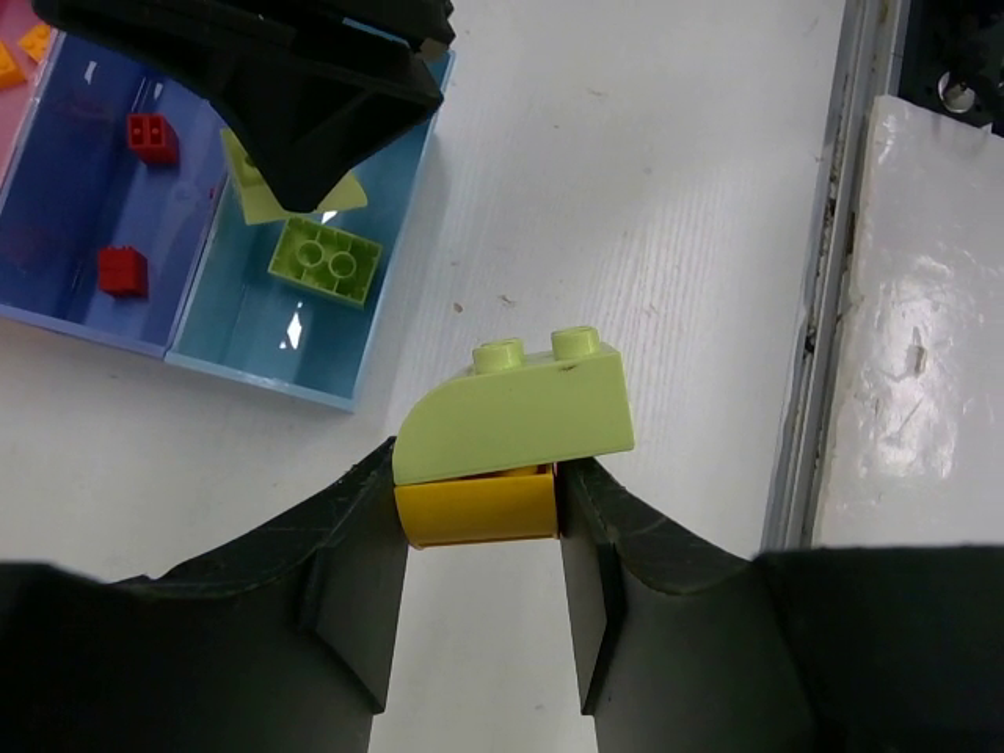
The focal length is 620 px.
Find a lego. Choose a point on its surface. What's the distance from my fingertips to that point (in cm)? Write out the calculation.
Where the fingertips would meet: pixel (482, 452), depth ≈ 14.9 cm
Lego: pixel (513, 411), depth ≈ 11.5 cm
Ahead = object depth - fingertip depth = 11.5 - 14.9 = -3.4 cm
Right of the fingertips ≈ 0.7 cm
Down from the fingertips ≈ -1.1 cm
Total distance = √(ahead² + right² + down²) = √((-3.4)² + 0.7² + (-1.1)²) = 3.6 cm
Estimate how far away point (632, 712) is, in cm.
6.7
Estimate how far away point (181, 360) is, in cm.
23.4
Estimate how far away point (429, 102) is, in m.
0.180
